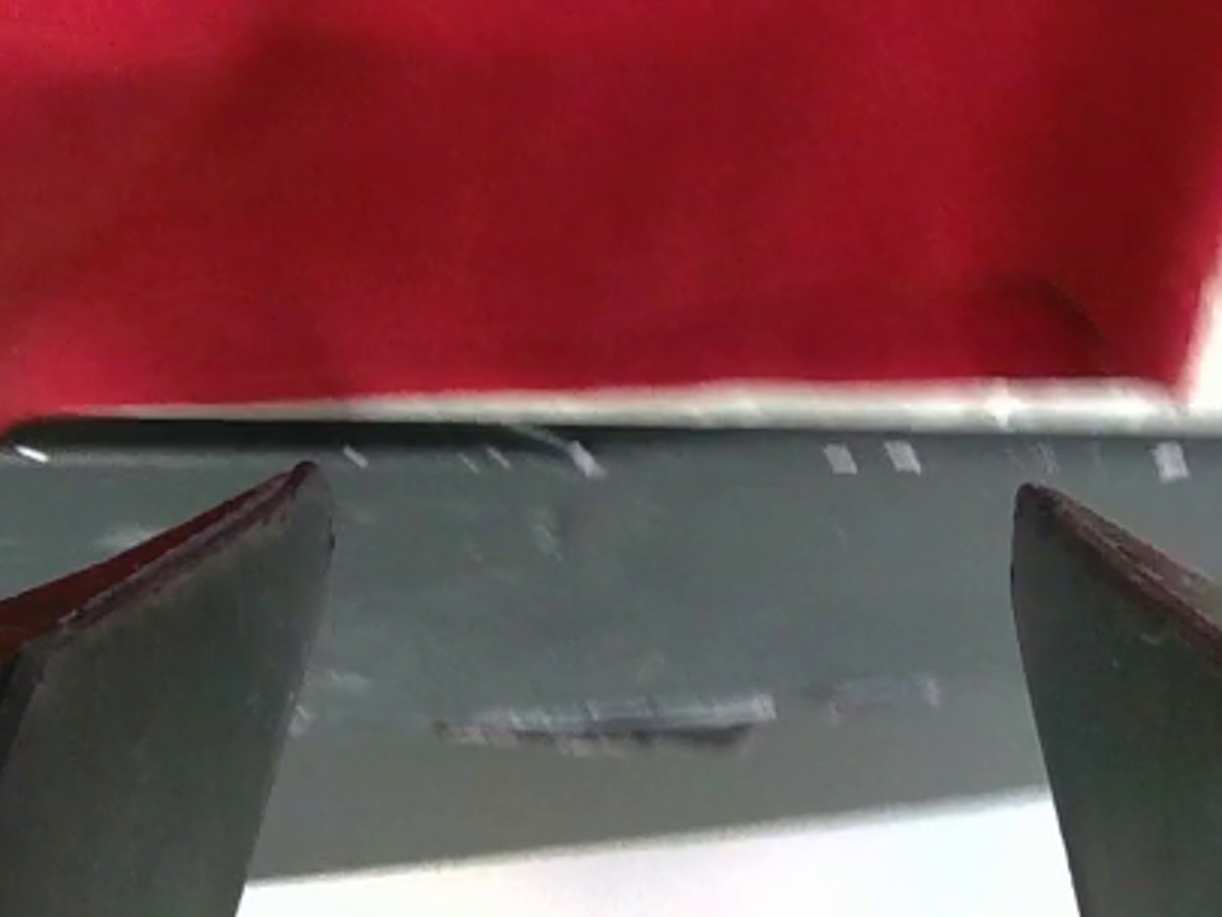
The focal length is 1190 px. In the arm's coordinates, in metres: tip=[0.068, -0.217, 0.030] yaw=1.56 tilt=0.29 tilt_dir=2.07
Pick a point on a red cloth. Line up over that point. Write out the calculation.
Red cloth: at (273, 16)
Going straight down, the gripper lands at: (635, 396)
Error right in the picture ≈ -0.035 m
Error up in the picture ≈ 0.059 m
Picture right, in the arm's axes = (cos(yaw), sin(yaw)) = (cos(1.56), sin(1.56)) = (0.011, 1.000)
Picture up, in the arm's axes = (-sin(yaw), cos(yaw)) = (-1.000, 0.011)
Move = error right · picture right + error up · picture up = -0.035 · (0.011, 1.000) + 0.059 · (-1.000, 0.011) = (-0.059, -0.034) m
Goal = tip + move = (0.068, -0.217) + (-0.059, -0.034) = (0.009, -0.251) m
Distance to move = √((-0.059)² + (-0.034)²) = 0.068 m
Lined up already (within 0.02 m)? 0.068 ≥ 0.02, so no
